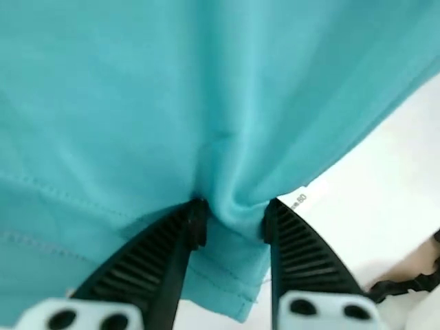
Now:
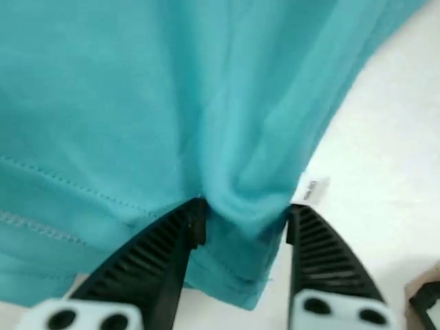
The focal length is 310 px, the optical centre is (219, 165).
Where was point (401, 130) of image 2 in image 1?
[379, 152]
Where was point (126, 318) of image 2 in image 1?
on the gripper
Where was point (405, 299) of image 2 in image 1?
hidden
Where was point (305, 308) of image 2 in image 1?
on the gripper
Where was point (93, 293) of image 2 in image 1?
on the gripper
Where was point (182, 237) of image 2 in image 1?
on the gripper
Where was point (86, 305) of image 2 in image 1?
on the gripper
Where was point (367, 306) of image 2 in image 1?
on the gripper
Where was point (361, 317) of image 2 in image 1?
on the gripper
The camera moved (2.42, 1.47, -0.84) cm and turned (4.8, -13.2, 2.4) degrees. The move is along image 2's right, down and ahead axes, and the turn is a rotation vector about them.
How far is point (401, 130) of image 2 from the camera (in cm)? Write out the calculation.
In image 1: (379, 152)
Lens distortion: small
Corrected for the turn = (379, 152) rotated by (-4.8, 13.2, -2.4) degrees = (483, 169)
Parallax in x = 483 - 401 = 82 px
Pixels from centre = 483 - 219 = 264 px
Depth = (focal length * move right - pixels from centre * move ahead) / parallax = (310 * 2.42 - 264 * (-0.84)) / 82 = (750.2 - (-221.76)) / 82 = 971.96 / 82 = 11.9 cm
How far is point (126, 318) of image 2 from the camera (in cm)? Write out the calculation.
In image 1: it moves with the camera, so can't triangulate
Depth ≈ 7.2 cm
